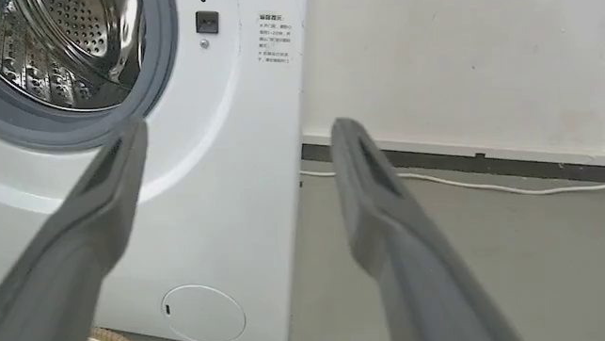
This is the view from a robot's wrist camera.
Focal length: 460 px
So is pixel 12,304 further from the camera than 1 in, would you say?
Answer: Yes
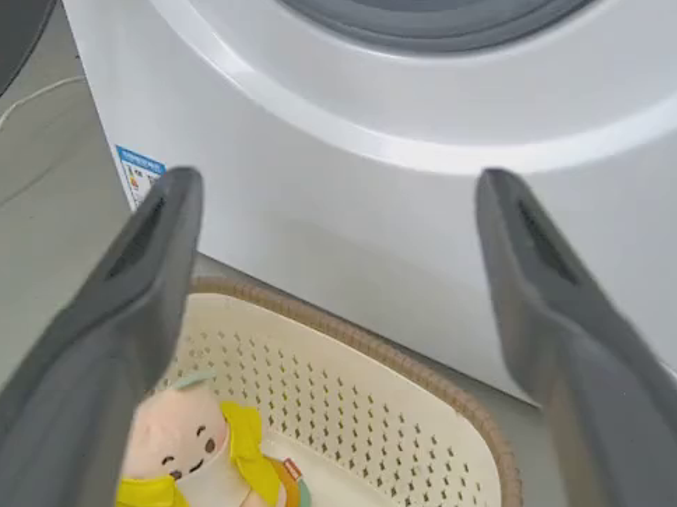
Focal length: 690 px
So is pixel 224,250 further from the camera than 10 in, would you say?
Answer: Yes
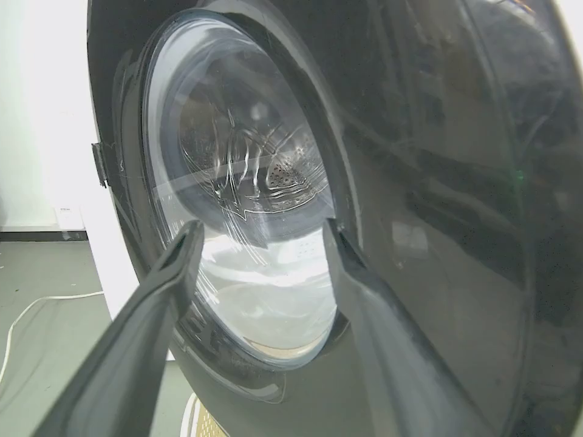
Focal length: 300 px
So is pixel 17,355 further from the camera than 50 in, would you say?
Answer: No
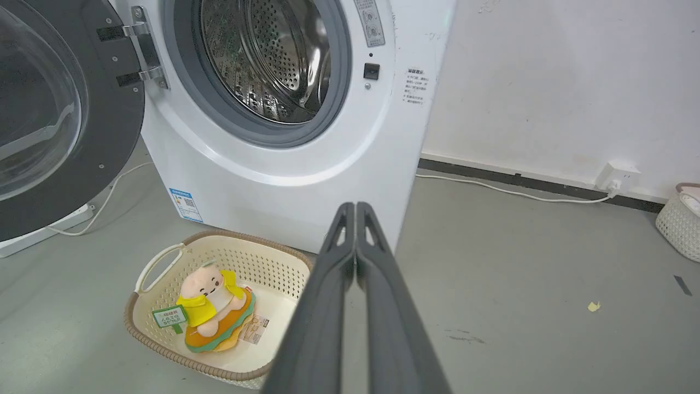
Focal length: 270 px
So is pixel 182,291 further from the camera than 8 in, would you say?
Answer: Yes
